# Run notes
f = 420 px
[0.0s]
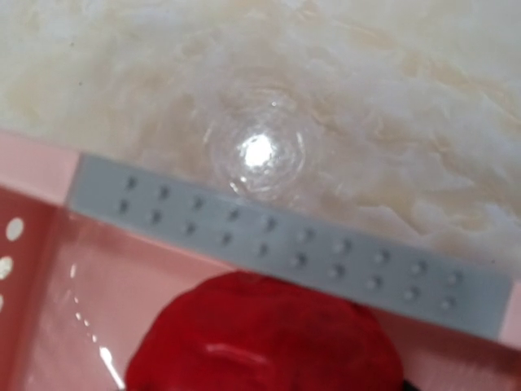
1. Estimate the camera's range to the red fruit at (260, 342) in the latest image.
About 0.079m.
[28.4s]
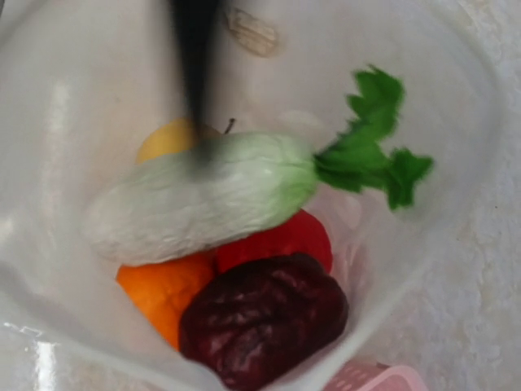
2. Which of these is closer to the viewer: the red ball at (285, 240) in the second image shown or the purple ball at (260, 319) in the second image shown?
The purple ball is the nearer one.
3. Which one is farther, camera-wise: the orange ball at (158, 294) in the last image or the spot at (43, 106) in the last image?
The spot at (43, 106) in the last image is the farther one.
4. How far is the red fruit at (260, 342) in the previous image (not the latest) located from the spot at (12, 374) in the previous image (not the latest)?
Roughly 0.133m in a straight line.
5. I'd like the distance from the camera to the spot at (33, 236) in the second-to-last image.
0.146m or so.
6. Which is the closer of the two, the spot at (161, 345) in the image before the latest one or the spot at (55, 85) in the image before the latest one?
Pretty sure it's the spot at (161, 345) in the image before the latest one.
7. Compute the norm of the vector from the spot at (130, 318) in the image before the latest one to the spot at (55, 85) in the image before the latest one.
Straight line: 0.105m.
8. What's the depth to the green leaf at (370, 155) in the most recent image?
Roughly 0.173m from the viewpoint.
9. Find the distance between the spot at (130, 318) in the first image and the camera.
Maybe 0.150m.
